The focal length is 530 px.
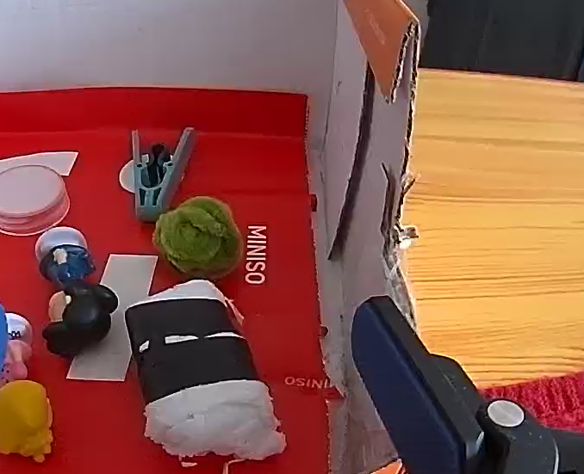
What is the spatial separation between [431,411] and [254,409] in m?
0.06

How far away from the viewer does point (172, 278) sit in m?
0.20

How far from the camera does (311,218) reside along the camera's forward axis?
23.5cm

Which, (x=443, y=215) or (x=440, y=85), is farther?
(x=440, y=85)

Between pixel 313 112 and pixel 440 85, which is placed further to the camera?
pixel 440 85

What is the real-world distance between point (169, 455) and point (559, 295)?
0.18m

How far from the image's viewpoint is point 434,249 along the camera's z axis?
241 millimetres

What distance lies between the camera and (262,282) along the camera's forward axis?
0.20m

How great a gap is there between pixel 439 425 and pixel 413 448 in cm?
1.0

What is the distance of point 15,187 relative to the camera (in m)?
0.22

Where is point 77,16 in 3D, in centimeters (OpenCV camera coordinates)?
(-10.5, -11.0, 23.4)

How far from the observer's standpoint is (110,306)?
0.17 metres

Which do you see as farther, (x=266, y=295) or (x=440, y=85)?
(x=440, y=85)

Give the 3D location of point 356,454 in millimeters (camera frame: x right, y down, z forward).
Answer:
(20, 61, 140)

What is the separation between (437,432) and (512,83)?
379 mm

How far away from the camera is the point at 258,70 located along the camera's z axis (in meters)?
0.26

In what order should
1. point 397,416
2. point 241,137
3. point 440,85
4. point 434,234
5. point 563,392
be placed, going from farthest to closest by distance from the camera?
point 440,85 → point 241,137 → point 434,234 → point 563,392 → point 397,416

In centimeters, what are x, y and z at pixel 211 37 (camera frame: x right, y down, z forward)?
(-3.7, -9.7, 24.4)

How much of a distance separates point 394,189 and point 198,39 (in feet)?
0.48

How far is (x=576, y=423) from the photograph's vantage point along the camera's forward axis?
0.547 feet

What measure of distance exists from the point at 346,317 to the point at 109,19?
18.0cm

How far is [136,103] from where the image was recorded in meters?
0.26

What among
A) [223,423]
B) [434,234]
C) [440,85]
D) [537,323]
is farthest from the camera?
[440,85]
